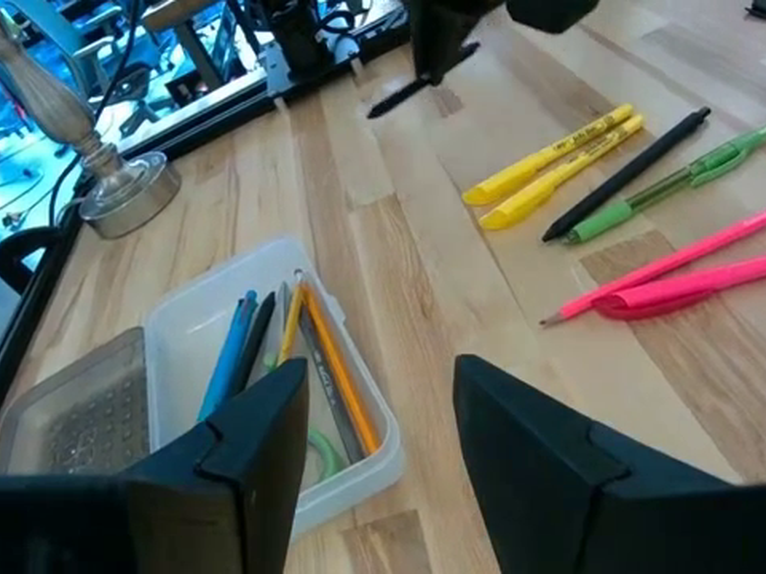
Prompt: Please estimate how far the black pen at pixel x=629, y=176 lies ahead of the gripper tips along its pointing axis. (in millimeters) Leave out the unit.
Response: 240

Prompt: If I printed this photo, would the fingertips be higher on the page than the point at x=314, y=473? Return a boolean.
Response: True

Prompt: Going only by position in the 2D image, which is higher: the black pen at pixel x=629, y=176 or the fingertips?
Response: The black pen at pixel x=629, y=176

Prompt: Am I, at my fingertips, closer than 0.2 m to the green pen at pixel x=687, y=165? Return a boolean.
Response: False

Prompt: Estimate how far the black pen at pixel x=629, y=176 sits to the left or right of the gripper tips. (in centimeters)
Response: right by 17.7

